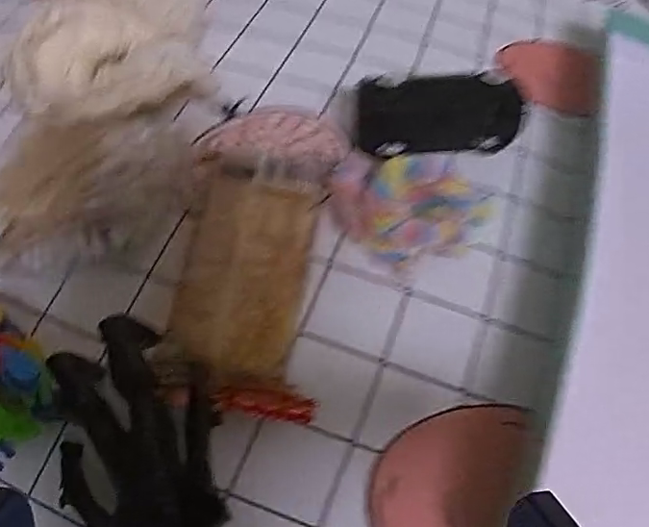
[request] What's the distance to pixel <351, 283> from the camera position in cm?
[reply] 20.7 cm.
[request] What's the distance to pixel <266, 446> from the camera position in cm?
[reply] 17.5 cm.
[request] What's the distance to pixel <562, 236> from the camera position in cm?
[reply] 22.5 cm.
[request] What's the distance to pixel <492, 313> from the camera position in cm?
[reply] 20.5 cm.
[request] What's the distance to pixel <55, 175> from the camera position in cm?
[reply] 19.1 cm.
